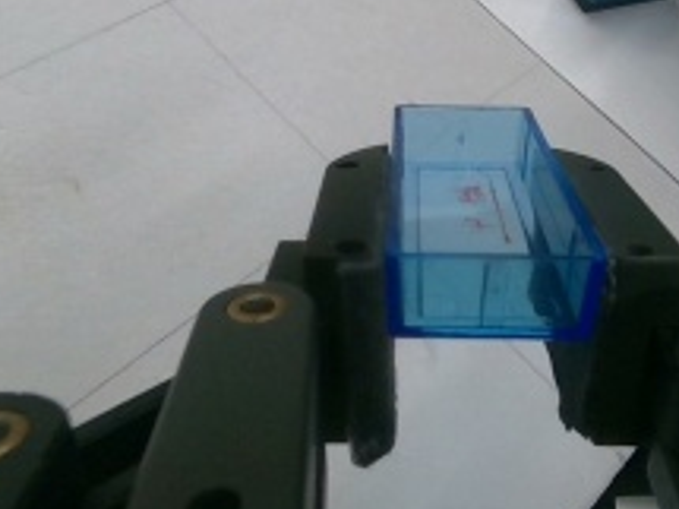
- nearer to lens (the spot at pixel <408, 387> / the spot at pixel <535, 330>): the spot at pixel <535, 330>
- measured depth of the spot at pixel <371, 197>: 4.0 in
- the spot at pixel <23, 213> ↔ the spot at pixel <450, 365> distance: 4.7 in
- 3D distance between the spot at pixel <367, 314> and the spot at pixel <371, 197>: 0.9 in
- the spot at pixel <367, 314> distance to camera: 3.4 in
- the spot at pixel <450, 365> observed depth: 7.4 in
- camera-nearest of the spot at pixel <23, 213> and the spot at pixel <601, 238>: the spot at pixel <601, 238>
- range the spot at pixel <535, 330> to the spot at pixel <601, 238>: 0.6 in
